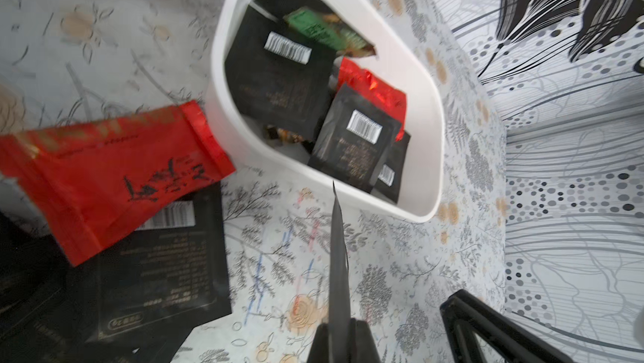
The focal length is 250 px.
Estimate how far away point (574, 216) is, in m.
0.59
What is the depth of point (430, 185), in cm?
28.2
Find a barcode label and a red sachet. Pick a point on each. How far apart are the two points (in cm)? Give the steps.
Barcode label: at (278, 44), depth ≈ 20.4 cm
Red sachet: at (387, 97), depth ≈ 25.4 cm
Difference across the image ≈ 10.1 cm
Depth difference = 25.4 - 20.4 = 5.0 cm
Straight-line distance = √(difference across the image² + depth difference²) = √(10.1² + 5.0²) = 11.3 cm
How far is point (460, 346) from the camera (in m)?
0.18
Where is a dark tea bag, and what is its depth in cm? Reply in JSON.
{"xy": [358, 135], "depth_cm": 22.6}
